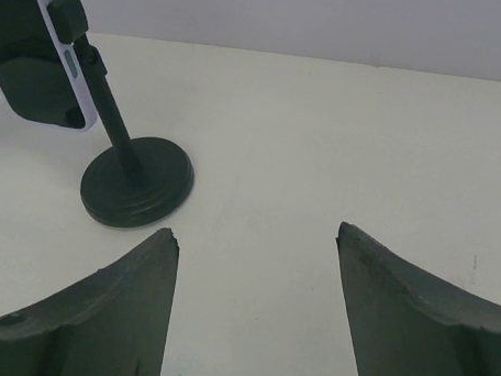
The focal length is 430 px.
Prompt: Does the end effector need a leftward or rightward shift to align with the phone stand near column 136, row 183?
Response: left

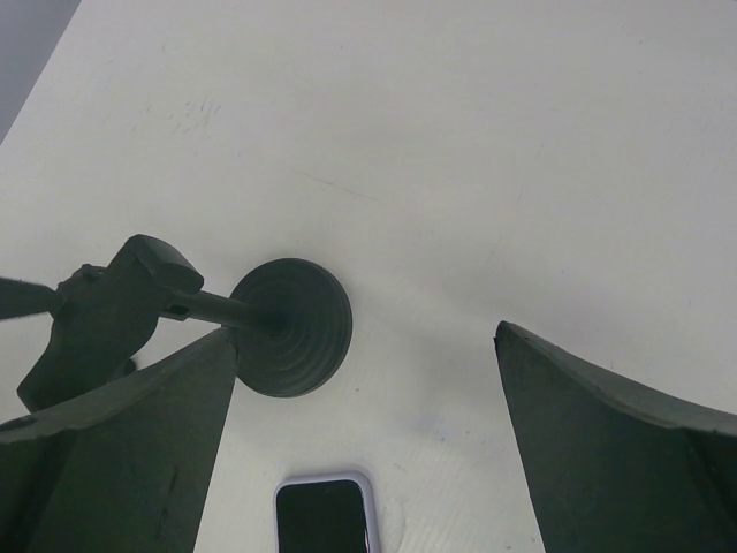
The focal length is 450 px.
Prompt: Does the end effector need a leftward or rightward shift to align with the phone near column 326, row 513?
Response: left

